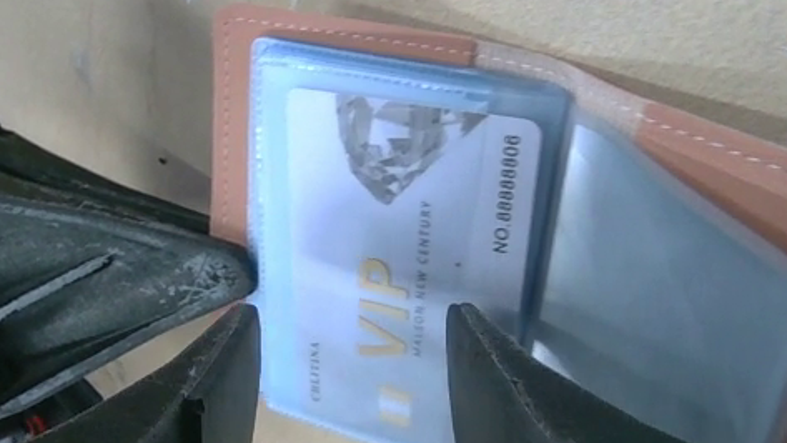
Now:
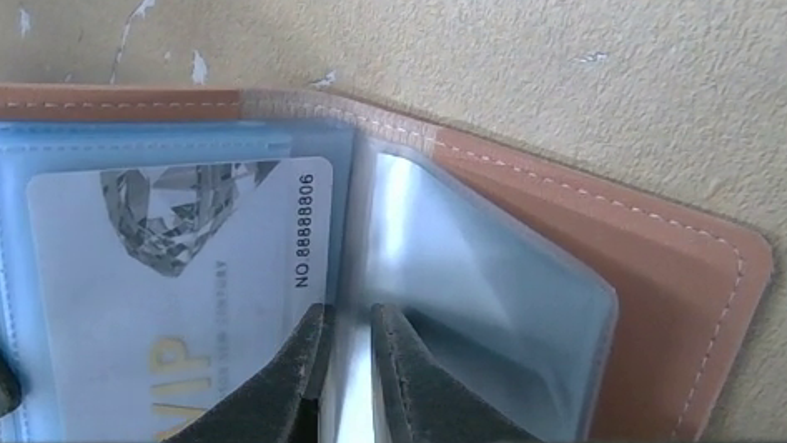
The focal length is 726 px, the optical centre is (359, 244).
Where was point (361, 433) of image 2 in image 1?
hidden
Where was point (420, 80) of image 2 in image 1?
[604, 62]
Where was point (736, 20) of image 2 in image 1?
out of view
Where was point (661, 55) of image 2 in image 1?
out of view
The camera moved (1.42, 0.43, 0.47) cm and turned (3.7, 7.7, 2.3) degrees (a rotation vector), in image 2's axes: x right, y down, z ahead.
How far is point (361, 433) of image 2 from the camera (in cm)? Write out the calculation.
Same point in image 1: hidden, so can't triangulate
Depth by eye ~ 16.5 cm
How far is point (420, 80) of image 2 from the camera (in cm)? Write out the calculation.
Same point in image 1: (604, 62)
Lens distortion: small
With the camera's turn undone = (604, 62) rotated by (-3.7, -7.7, -2.3) degrees = (491, 109)
Disparity in x = 491 - 420 = 71 px
Pixels from centre = 491 - 359 = 132 px
Depth = (focal length * move right - pixels from centre * move ahead) / disparity = (726 * 1.42 - 132 * 0.47) / 71 = (1030.92 - 62.04) / 71 = 968.88 / 71 = 13.6 cm
